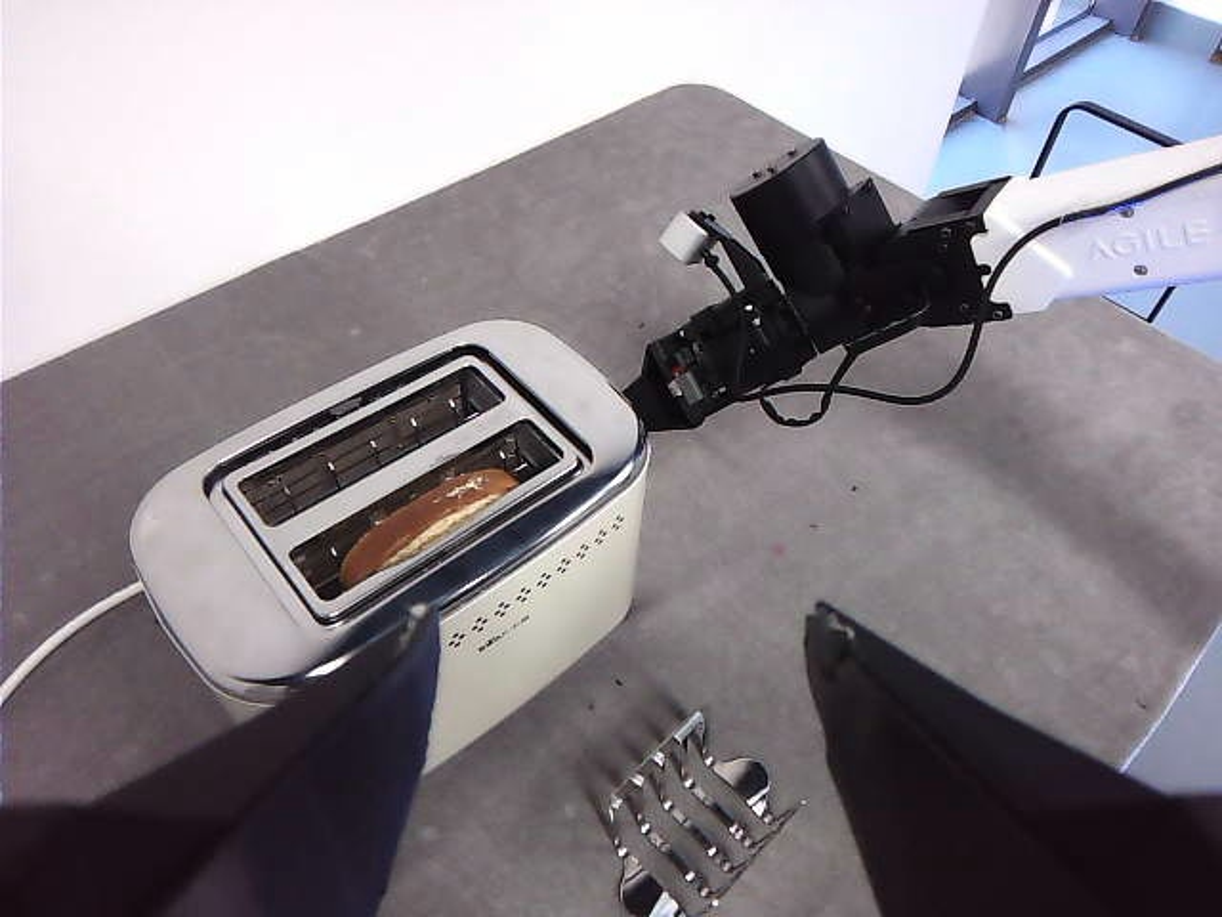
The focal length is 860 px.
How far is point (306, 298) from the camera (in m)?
0.78
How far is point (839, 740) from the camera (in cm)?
11.8
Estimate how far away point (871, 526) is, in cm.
66.2
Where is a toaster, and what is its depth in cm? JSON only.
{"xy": [243, 533], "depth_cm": 41.5}
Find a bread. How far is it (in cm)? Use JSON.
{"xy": [440, 511], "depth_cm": 42.3}
